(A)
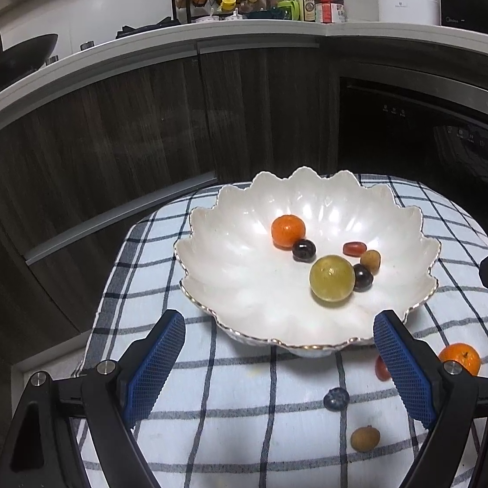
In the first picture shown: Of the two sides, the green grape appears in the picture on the right.
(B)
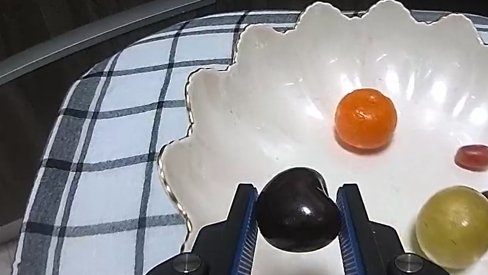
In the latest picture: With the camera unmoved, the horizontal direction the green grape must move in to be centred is left.
